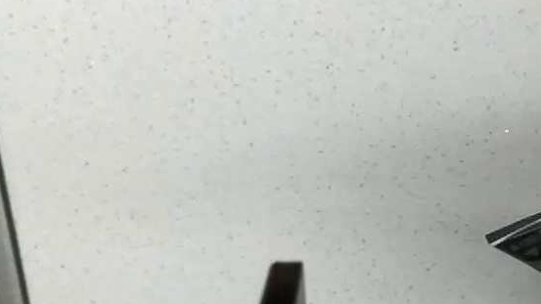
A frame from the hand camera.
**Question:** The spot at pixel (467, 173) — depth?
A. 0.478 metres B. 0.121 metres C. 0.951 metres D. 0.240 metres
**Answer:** A

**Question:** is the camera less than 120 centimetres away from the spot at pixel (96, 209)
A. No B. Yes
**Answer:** B

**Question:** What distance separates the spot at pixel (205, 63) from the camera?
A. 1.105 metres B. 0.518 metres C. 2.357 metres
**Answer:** B

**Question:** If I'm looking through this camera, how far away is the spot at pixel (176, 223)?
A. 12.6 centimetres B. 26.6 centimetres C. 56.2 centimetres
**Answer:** C

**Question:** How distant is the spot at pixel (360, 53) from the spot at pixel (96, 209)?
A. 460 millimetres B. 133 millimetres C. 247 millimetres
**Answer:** C

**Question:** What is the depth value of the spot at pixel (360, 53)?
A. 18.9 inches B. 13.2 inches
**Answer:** A

